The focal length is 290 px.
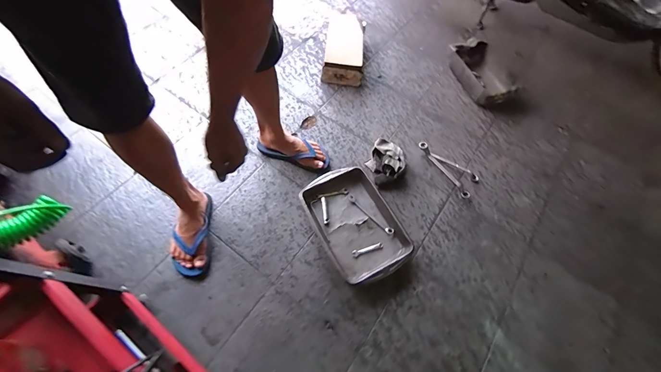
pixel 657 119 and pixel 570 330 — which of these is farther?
pixel 657 119

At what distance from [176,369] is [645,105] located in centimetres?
198.4

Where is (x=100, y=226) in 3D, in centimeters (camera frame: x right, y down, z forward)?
(-69.2, 12.1, 86.5)

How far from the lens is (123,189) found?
2.996 feet

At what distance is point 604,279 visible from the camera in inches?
35.52

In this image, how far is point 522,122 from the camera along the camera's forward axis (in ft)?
3.83

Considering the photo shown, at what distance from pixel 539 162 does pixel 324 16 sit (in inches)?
44.89

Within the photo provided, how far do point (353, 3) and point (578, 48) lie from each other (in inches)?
44.62

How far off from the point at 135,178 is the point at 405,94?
1055 millimetres

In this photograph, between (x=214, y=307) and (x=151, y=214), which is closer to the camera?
(x=214, y=307)

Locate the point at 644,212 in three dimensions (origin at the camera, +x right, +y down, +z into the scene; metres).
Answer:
(1.106, 0.094, 1.011)

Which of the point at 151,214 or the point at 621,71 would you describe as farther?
the point at 621,71

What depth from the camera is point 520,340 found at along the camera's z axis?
81.8 centimetres

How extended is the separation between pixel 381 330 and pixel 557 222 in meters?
0.72

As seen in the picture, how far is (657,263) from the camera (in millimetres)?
941

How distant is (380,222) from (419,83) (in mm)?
665

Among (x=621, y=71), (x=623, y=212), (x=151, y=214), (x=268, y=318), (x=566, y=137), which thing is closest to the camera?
(x=268, y=318)

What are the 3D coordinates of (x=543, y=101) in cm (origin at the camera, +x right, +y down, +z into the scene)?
(90.9, -36.0, 122.7)

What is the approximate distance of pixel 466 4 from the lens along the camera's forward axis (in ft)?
5.11

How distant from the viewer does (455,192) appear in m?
1.01

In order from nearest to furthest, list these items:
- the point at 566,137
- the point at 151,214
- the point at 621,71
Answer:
the point at 151,214
the point at 566,137
the point at 621,71

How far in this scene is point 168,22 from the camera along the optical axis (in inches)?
49.96

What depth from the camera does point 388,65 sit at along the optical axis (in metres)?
1.28
